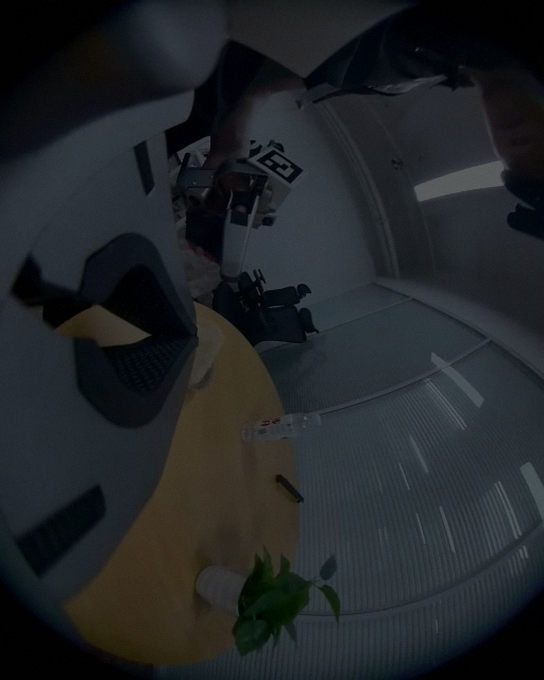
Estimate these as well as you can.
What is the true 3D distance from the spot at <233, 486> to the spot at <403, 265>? roughly 353.0 cm
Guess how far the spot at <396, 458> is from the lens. roughly 56.0 cm
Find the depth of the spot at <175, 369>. roughly 7.6 cm
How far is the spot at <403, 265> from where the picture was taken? roughly 226.1 cm
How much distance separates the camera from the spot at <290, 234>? roughly 246.0 cm
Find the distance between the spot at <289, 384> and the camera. roughly 140.6 cm
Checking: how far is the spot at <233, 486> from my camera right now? roughly 30.1 cm
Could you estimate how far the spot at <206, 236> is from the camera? roughly 17.2 cm
